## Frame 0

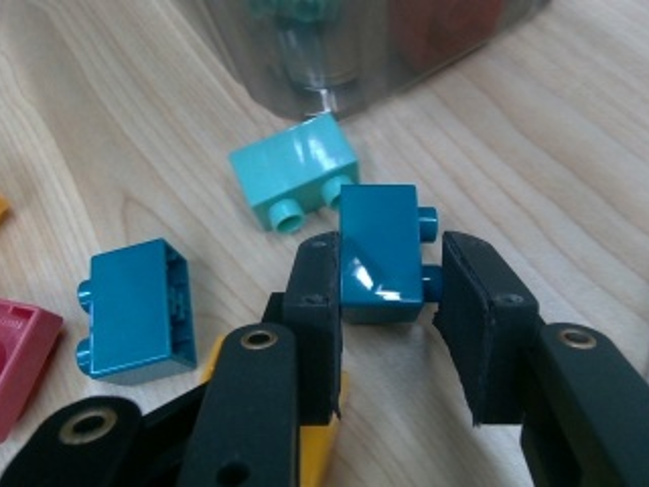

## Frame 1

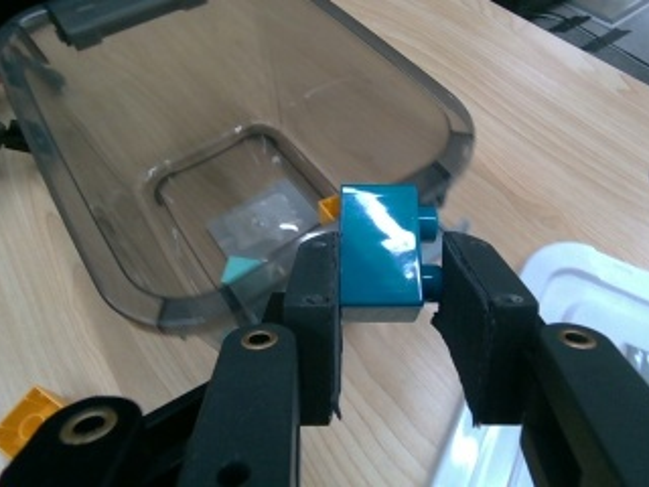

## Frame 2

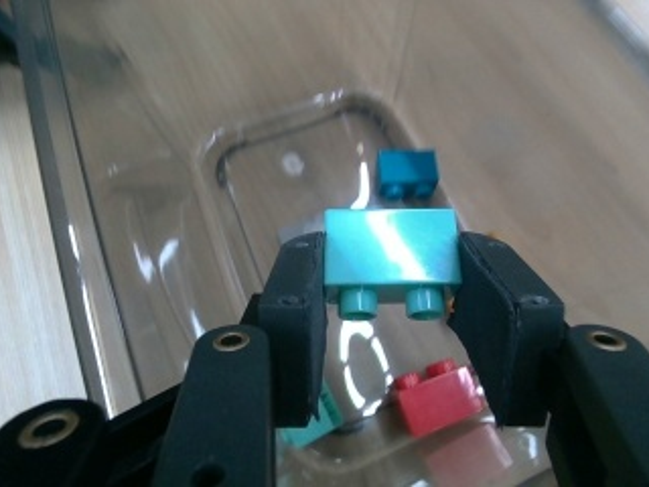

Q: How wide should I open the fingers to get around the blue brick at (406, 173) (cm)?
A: 3.1 centimeters
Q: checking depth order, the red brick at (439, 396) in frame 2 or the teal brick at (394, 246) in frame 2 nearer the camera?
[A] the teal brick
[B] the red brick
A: A
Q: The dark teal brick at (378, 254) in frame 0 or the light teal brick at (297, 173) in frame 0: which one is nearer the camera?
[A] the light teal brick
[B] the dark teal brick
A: B
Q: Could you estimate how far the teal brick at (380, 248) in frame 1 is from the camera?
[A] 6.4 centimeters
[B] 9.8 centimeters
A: B
